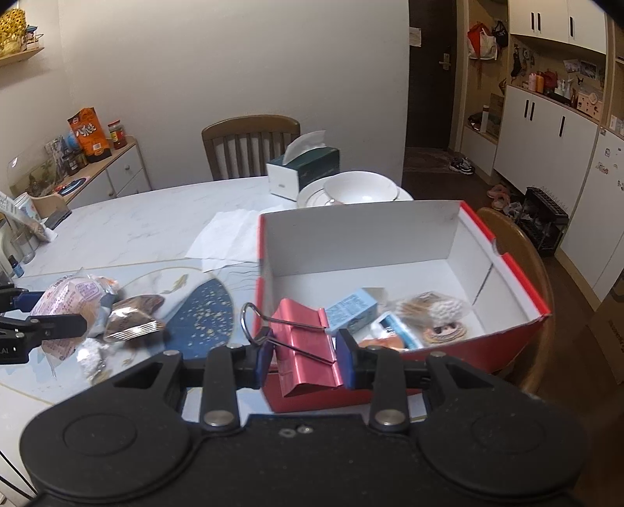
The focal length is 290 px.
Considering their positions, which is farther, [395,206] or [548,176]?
[548,176]

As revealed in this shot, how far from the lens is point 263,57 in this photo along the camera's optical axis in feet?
3.20

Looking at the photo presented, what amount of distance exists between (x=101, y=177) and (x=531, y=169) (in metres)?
2.59

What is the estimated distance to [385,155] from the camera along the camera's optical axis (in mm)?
1302

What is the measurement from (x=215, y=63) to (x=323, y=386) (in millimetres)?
1305

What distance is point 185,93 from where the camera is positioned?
1.05 m

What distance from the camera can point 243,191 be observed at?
2.097 feet

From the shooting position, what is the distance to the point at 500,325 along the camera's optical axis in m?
0.29

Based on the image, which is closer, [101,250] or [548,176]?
[101,250]

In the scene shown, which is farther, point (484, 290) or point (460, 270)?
point (460, 270)

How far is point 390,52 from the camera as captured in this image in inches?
37.81

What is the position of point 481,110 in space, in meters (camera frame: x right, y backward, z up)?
(1.709, -2.155, 1.517)

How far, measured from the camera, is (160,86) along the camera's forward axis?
1002mm

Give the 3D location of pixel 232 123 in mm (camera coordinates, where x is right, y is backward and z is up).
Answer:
(-317, -1130, 622)

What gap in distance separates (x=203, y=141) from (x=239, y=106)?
228 mm

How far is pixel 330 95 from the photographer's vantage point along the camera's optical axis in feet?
3.62

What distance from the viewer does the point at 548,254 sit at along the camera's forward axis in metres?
1.48

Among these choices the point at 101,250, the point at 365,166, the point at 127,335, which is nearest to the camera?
the point at 127,335

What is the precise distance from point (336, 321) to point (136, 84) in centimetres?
137.2

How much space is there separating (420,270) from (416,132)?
283.8 cm

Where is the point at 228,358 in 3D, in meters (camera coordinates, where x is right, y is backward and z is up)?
(-0.025, -0.089, -0.030)

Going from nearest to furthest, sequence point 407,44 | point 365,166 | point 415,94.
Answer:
1. point 407,44
2. point 365,166
3. point 415,94

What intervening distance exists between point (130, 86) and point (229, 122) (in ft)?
1.78
